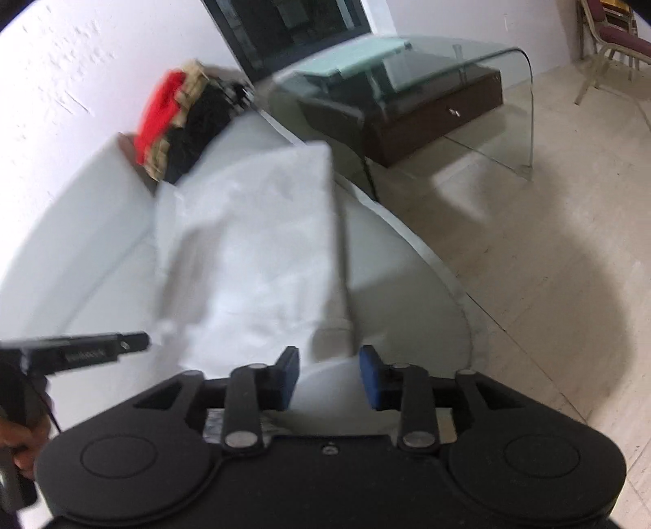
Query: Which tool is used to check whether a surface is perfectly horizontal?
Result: A spirit level
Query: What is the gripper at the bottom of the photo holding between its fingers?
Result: Nothing can be seen held between its fingers.
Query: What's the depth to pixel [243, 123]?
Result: about 510 millimeters
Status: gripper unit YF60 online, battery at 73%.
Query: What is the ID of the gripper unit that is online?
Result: YF60
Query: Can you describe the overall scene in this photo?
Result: A black gripper is over a pale, rounded seat with a white cloth laid on it and a bunch of red, tan and black fabric near the wall. Behind it are a glass table with a dark brown drawer unit, a light-coloured floor and a chair in the far corner. Part of a person's hand holding a black device shows at the left edge.
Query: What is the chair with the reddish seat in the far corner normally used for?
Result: It is normally used for sitting on.
